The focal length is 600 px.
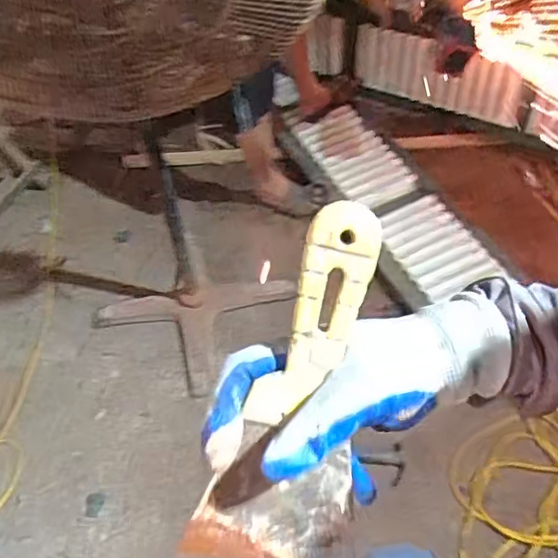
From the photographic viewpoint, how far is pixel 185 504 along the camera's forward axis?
136.0 cm

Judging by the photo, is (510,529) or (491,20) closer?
(510,529)

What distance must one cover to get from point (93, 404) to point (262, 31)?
40.63 inches

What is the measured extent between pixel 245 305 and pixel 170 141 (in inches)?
30.40

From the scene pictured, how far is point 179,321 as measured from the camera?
5.293 ft

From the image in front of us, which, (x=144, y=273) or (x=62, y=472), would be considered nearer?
(x=62, y=472)

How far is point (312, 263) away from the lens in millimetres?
314

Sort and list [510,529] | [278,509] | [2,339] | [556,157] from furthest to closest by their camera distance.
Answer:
[556,157] → [2,339] → [510,529] → [278,509]

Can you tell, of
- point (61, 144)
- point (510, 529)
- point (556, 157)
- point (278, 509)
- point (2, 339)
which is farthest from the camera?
point (61, 144)

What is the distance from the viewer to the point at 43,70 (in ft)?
3.41

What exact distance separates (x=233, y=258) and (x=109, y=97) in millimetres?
783

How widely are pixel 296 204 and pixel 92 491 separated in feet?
3.17

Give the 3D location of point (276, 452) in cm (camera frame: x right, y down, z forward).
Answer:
(-0.2, 8.5, 30.2)

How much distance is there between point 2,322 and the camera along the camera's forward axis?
1650 millimetres

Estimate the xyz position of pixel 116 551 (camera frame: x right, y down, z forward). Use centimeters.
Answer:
(-35.1, 58.6, 132.1)

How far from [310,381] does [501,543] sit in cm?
116.5

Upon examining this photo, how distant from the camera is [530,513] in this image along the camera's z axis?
1.31 m

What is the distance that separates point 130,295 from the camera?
1.67 meters

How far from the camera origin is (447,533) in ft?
4.27

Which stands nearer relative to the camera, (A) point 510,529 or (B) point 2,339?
(A) point 510,529

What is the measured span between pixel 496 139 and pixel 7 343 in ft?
5.34

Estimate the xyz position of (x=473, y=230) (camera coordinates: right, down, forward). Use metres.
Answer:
(0.568, -0.144, 1.767)

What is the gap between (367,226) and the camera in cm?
31.2
